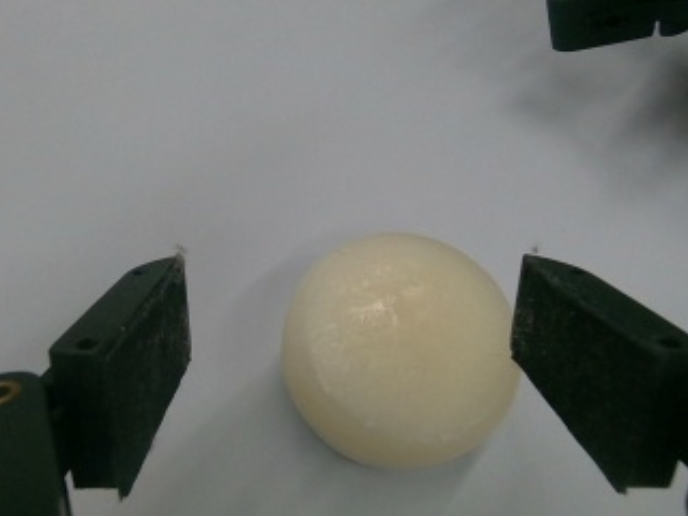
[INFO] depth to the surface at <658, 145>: 23.3 centimeters
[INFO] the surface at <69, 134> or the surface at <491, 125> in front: The surface at <69, 134>
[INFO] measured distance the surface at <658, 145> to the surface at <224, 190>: 20.4 centimeters
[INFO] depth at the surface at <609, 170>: 21.9 centimeters
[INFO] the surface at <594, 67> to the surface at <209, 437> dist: 26.6 centimeters
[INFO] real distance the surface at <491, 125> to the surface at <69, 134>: 19.1 centimeters
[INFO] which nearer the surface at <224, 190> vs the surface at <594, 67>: The surface at <224, 190>
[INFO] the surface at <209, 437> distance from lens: 13.5 centimeters
